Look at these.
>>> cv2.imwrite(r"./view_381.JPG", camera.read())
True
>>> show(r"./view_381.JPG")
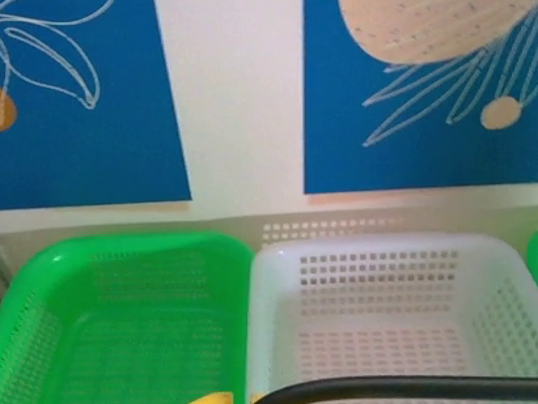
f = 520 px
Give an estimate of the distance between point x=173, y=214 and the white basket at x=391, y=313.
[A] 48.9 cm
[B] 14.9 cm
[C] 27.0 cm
C
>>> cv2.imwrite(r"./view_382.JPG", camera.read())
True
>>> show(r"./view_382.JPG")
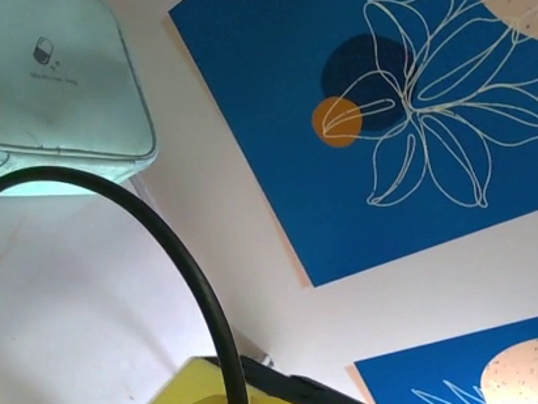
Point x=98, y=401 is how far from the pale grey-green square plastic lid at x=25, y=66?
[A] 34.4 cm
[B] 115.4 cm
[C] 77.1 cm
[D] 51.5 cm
A
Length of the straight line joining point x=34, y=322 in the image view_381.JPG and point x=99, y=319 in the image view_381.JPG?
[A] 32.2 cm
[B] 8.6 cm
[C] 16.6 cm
B
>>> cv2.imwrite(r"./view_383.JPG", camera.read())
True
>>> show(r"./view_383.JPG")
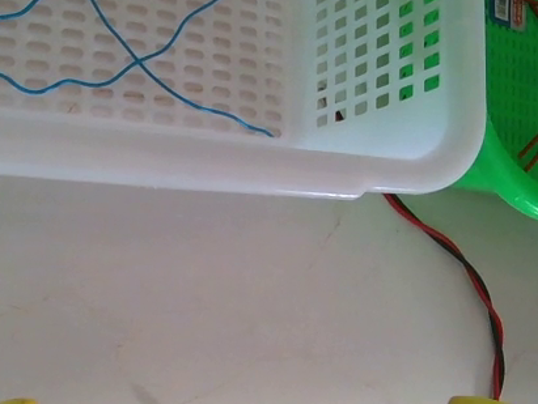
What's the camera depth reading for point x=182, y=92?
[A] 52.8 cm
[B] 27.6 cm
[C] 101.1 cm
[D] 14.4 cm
B
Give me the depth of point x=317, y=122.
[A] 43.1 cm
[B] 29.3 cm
B
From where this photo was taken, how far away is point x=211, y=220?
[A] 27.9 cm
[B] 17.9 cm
A
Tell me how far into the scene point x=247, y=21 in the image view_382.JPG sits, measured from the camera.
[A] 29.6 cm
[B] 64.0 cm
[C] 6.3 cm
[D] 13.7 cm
B
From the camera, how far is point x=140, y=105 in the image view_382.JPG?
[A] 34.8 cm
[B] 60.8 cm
B
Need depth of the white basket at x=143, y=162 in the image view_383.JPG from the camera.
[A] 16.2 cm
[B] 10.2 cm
A
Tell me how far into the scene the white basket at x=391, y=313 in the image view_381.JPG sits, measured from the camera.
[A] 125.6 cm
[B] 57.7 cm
B
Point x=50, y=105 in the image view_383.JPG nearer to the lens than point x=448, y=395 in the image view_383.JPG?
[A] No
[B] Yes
B
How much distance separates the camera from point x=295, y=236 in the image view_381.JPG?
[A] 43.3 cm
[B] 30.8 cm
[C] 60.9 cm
C
